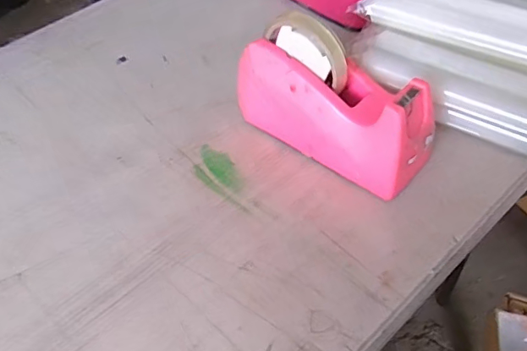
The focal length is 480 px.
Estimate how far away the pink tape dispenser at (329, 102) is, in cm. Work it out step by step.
Opposite edges: (242, 51), (428, 158)
Real span ~ 19.7 cm
Apparent span = sqrt((428 - 242)**2 + (158 - 51)**2) = 215 px
Distance from the camera = focal length * real span / apparent span = 480 * 19.7 / 215 = 44.0 cm
